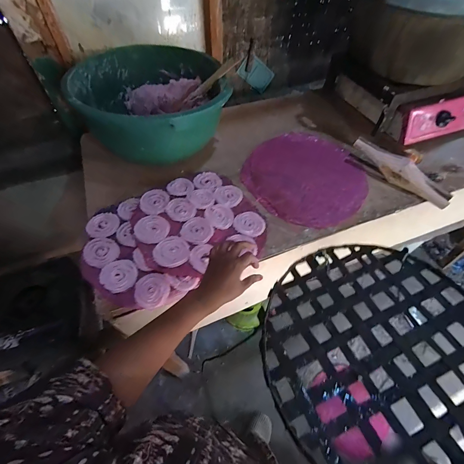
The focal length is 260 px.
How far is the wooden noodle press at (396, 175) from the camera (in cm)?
74.5
